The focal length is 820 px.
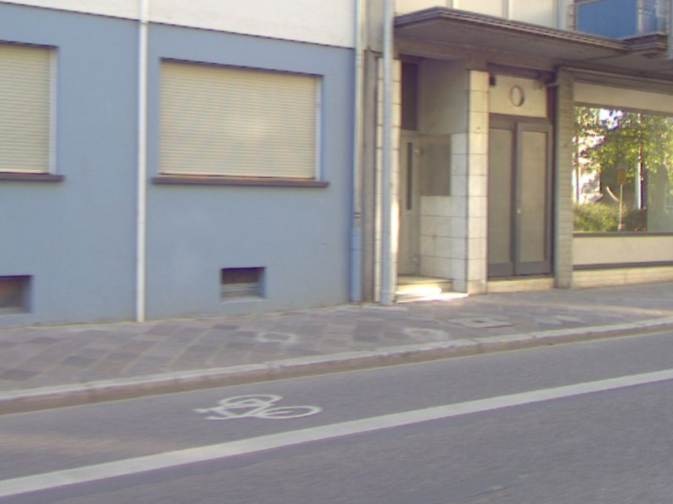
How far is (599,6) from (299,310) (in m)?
7.27

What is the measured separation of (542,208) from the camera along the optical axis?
14.2 metres

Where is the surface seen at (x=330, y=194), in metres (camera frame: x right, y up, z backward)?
(-0.10, 0.75, -11.07)

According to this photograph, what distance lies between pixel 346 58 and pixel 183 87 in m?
2.51

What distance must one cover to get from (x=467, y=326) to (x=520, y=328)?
64 cm

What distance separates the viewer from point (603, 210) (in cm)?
2294

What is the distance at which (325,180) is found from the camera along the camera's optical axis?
10878 millimetres

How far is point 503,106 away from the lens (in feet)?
44.4

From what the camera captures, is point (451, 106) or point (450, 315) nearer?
point (450, 315)

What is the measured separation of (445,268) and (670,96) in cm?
648

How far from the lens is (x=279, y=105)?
10.6 m

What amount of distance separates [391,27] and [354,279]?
3381 mm

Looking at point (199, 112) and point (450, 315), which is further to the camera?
point (450, 315)

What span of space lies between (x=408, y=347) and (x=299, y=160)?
3145mm

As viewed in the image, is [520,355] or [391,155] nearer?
[520,355]

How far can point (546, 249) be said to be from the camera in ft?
47.0

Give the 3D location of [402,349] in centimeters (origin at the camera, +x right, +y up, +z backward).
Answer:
(64, -95, -881)

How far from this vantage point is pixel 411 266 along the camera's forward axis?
1351 cm

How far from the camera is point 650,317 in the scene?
11820mm

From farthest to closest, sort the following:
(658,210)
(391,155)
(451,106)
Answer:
(658,210), (451,106), (391,155)

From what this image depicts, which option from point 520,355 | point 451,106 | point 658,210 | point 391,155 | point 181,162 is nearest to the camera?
point 520,355

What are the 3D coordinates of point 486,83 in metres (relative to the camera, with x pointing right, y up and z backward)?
(2.26, 2.52, -13.25)

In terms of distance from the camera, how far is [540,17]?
46.2ft
